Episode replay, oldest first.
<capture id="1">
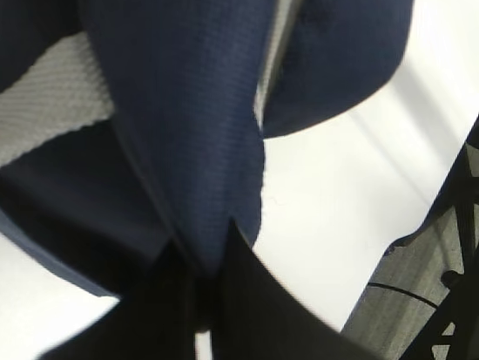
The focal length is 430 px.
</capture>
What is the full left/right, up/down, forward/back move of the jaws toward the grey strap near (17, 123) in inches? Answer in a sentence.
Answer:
My fingers reach the grey strap near (17, 123) once I move 1.7 inches left, 1.7 inches up and 0.4 inches back.
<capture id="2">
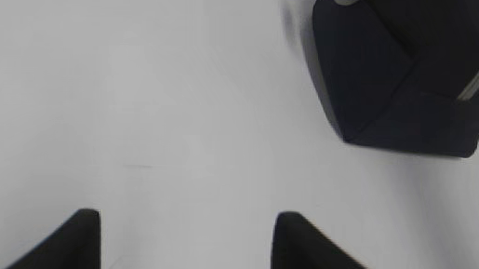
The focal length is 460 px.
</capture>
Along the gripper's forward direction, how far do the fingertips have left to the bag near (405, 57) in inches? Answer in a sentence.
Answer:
Measured along the approach axis, the fingertips are short of the bag near (405, 57) by 12.4 inches.
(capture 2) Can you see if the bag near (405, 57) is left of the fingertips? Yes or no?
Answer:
no
